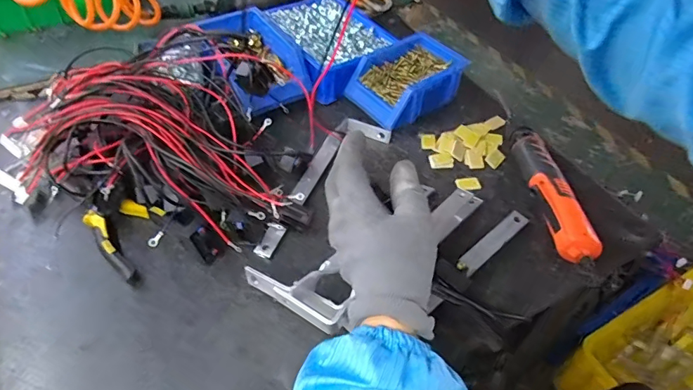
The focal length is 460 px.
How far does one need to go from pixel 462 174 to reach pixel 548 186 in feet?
0.36

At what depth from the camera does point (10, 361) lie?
0.42 m

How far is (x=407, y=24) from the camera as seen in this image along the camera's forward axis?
35.74 inches

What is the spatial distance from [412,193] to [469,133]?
13.83 inches

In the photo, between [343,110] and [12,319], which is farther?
[343,110]

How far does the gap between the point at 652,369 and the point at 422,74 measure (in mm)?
1072

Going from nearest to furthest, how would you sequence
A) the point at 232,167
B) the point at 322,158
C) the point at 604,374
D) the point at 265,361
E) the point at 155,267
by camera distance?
the point at 265,361
the point at 155,267
the point at 232,167
the point at 322,158
the point at 604,374

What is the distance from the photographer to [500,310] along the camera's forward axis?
469 mm

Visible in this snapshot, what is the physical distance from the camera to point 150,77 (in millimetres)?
549

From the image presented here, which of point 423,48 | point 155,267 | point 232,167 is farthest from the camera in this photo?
point 423,48

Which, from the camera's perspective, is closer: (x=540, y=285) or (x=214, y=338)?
(x=214, y=338)

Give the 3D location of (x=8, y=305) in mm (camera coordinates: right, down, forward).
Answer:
(-340, 111, 460)

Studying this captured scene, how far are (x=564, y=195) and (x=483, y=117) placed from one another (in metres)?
0.20

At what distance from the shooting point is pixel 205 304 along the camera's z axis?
18.47 inches

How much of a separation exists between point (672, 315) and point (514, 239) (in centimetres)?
112.7

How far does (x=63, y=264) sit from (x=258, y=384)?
25.4cm

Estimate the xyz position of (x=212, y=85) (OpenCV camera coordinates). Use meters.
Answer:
(-0.169, -0.138, 0.576)

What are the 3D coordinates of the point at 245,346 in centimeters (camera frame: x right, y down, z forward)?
(-9.8, 14.6, 44.2)

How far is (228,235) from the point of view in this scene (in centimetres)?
50.8

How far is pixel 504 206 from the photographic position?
0.57 m

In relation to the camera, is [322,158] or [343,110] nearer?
[322,158]

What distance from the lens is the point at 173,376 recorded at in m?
0.42

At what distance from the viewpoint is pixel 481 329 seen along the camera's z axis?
46.0 centimetres
